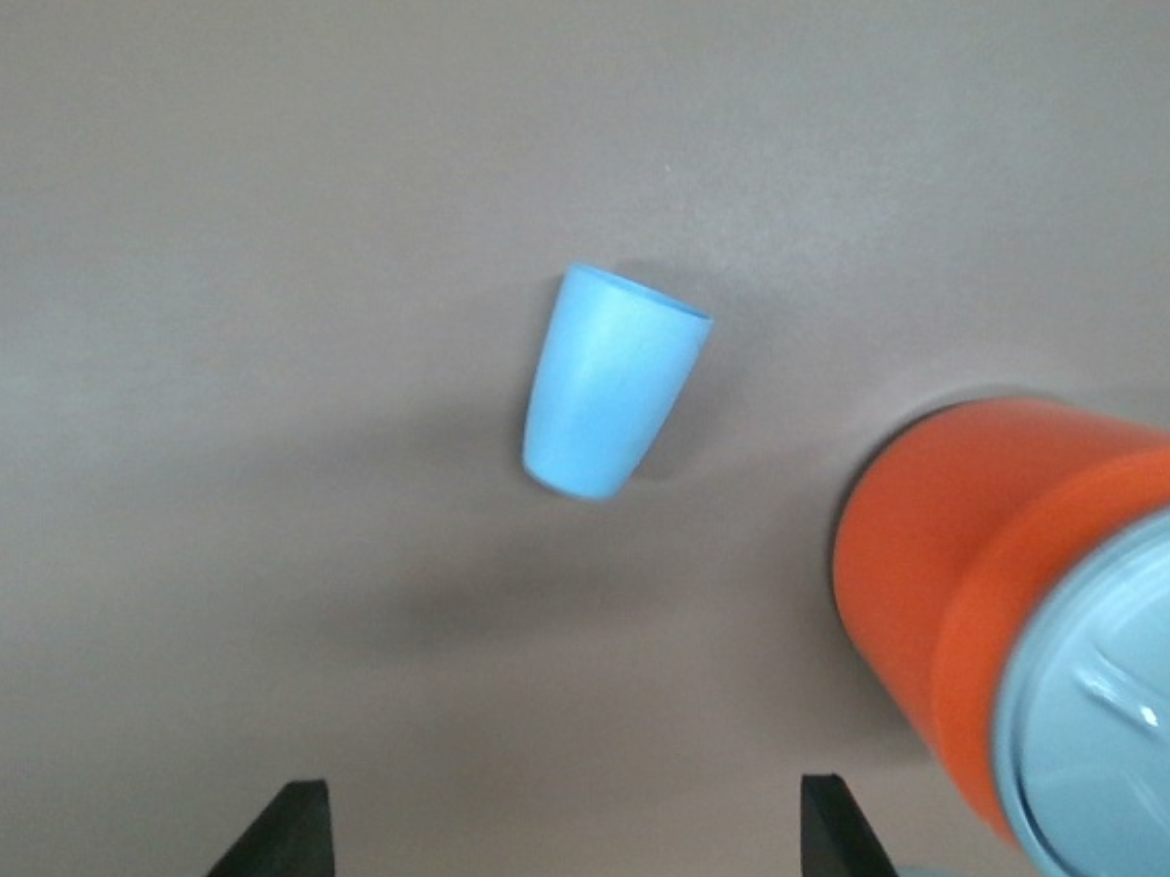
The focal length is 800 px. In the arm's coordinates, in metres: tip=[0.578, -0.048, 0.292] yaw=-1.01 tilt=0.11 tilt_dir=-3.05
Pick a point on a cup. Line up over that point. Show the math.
Cup: at (613, 382)
Where the gripper would land: (622, 490)
Gap right in the image ≈ -0.001 m
Gap up in the image ≈ 0.066 m
Image right, in the arm's axes = (cos(yaw), sin(yaw)) = (cos(-1.01), sin(-1.01)) = (0.532, -0.847)
Image up, in the arm's axes = (-sin(yaw), cos(yaw)) = (0.847, 0.532)
Move = gap right * image right + gap up * image up = -0.001 * (0.532, -0.847) + 0.066 * (0.847, 0.532) = (0.055, 0.036) m
Target = tip + move = (0.578, -0.048) + (0.055, 0.036) = (0.633, -0.012) m
Distance to move = sqrt(0.055^2 + 0.036^2) = 0.066 m
Already lined up (within 0.02 m)? 0.066 >= 0.02, so no
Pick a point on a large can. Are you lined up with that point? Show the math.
Large can: at (1030, 599)
Where the gripper would land: (622, 490)
Gap right in the image ≈ 0.143 m
Gap up in the image ≈ 0.002 m
Image right, in the arm's axes = (cos(yaw), sin(yaw)) = (cos(-1.01), sin(-1.01)) = (0.532, -0.847)
Image up, in the arm's axes = (-sin(yaw), cos(yaw)) = (0.847, 0.532)
Move = gap right * image right + gap up * image up = 0.143 * (0.532, -0.847) + 0.002 * (0.847, 0.532) = (0.078, -0.120) m
Target = tip + move = (0.578, -0.048) + (0.078, -0.120) = (0.656, -0.168) m
Distance to move = sqrt(0.078^2 + (-0.120)^2) = 0.143 m
Lined up (within 0.02 m)? 0.143 >= 0.02, so no
